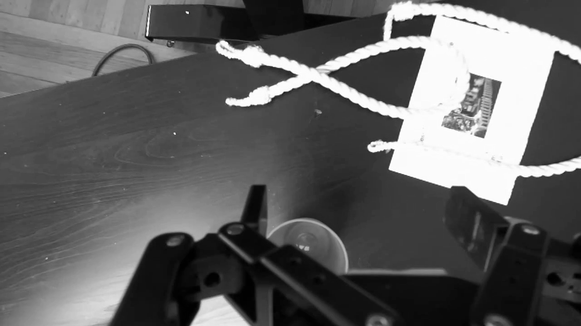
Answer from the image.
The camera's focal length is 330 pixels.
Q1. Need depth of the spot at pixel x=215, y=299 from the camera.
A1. It's about 378 millimetres away.

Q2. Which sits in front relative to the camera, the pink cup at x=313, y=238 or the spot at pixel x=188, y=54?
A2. Closer: the pink cup at x=313, y=238

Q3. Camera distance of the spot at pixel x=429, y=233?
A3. It's 360 millimetres away.

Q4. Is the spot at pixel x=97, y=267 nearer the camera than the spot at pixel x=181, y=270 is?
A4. Nope.

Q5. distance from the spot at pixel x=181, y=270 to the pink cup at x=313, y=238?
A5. It's about 274 millimetres.

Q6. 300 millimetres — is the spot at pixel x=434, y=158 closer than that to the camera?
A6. Nope.

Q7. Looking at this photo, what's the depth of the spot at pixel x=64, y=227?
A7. Approximately 393 millimetres.

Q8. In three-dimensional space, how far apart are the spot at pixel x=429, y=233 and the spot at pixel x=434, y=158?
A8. That's roughly 82 millimetres.

